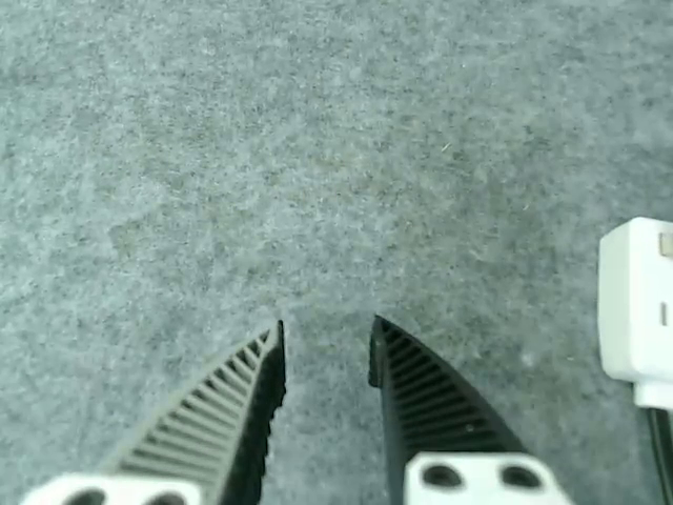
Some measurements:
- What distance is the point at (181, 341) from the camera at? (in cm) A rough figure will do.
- 17 cm.
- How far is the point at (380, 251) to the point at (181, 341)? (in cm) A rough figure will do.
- 8 cm.
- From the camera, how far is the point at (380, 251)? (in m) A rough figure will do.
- 0.18 m.
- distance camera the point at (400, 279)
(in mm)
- 173 mm.
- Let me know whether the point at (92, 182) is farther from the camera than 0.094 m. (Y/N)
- Y.
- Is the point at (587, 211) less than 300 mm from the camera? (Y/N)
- Y.
